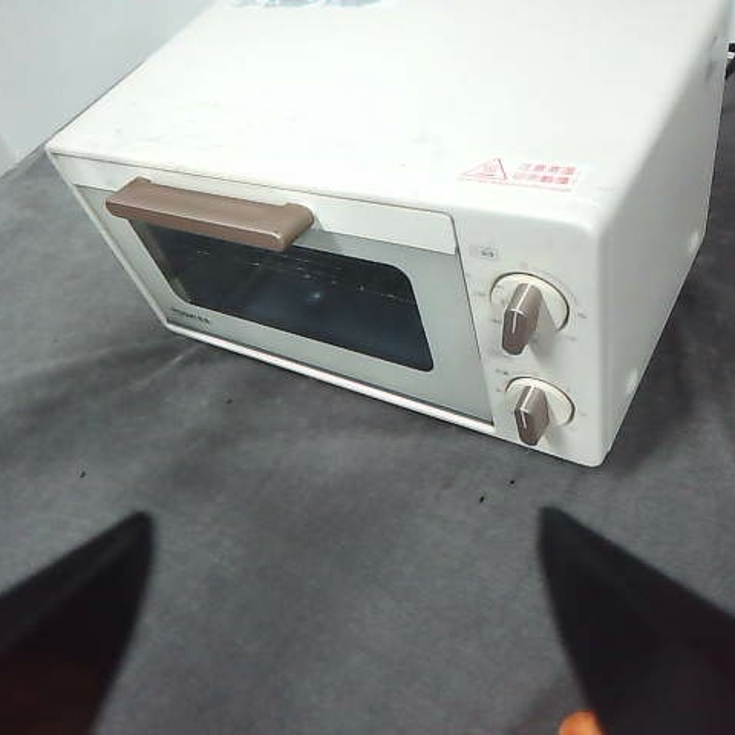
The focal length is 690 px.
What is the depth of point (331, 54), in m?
0.419
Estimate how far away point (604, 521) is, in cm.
39.8
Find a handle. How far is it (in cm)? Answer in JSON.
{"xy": [235, 221], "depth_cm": 35.8}
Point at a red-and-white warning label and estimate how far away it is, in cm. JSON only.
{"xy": [510, 172], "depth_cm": 30.1}
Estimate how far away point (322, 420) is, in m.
0.502
